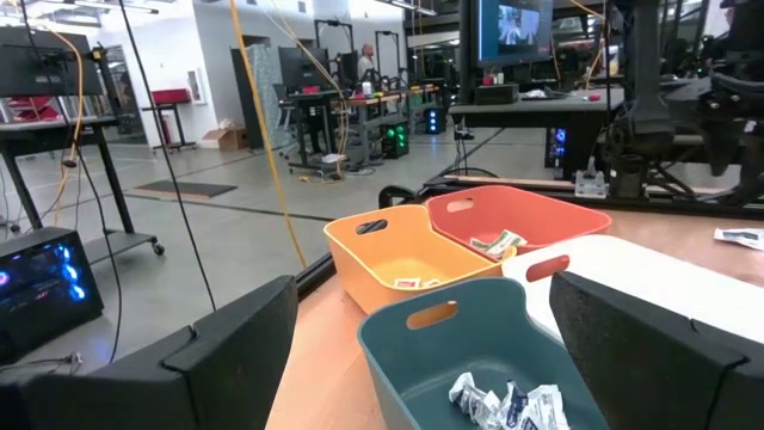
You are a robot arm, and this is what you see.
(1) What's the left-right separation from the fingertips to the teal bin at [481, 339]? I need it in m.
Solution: 0.074 right
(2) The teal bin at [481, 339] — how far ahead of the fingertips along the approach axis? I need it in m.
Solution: 0.186
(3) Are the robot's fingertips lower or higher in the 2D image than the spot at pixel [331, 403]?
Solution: higher
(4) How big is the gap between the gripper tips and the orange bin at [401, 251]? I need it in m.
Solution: 0.422
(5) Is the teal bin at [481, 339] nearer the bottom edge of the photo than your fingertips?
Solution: yes
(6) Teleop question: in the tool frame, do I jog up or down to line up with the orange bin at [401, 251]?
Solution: down
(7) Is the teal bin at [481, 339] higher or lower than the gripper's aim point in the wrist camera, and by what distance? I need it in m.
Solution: 0.159 down
